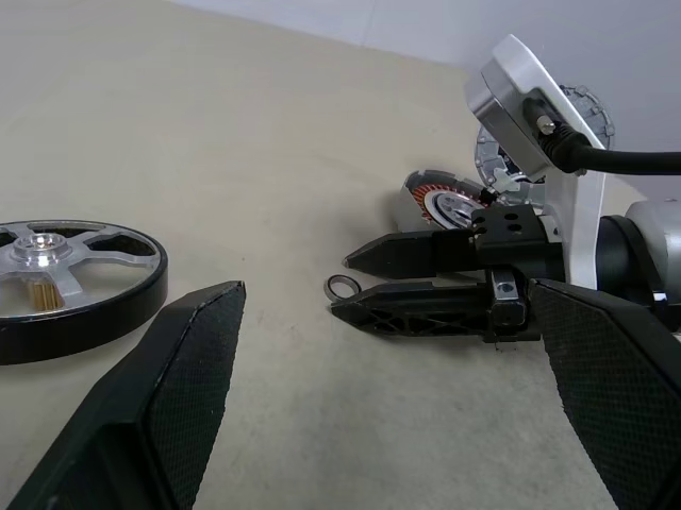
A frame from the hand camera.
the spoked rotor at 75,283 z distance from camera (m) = 0.13
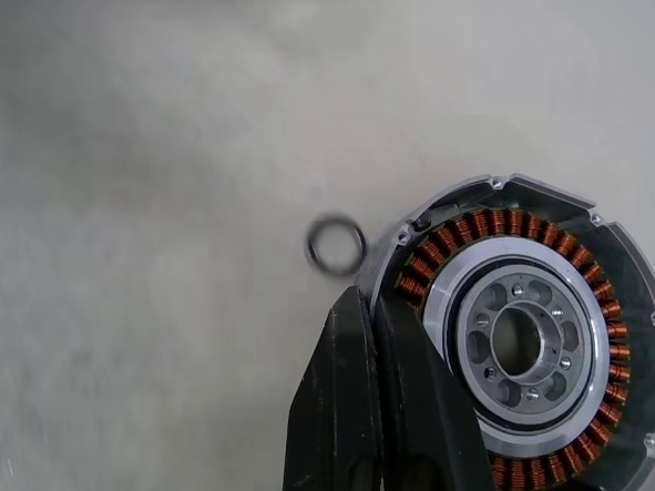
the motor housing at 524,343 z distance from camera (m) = 0.11
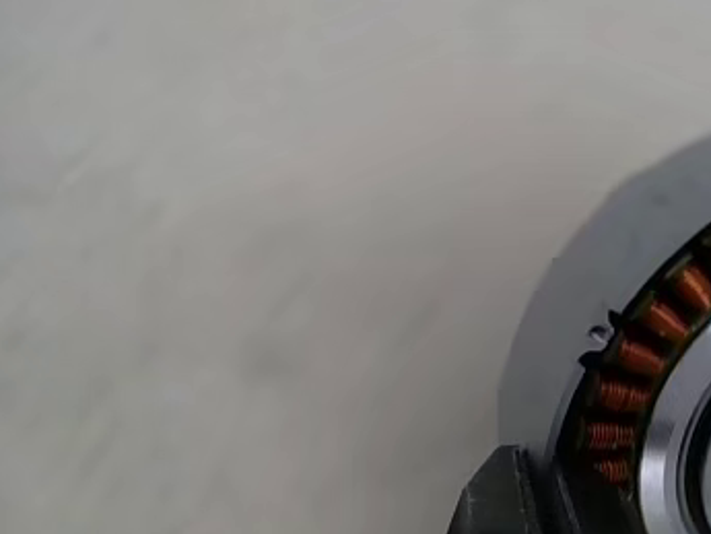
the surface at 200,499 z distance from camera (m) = 0.12
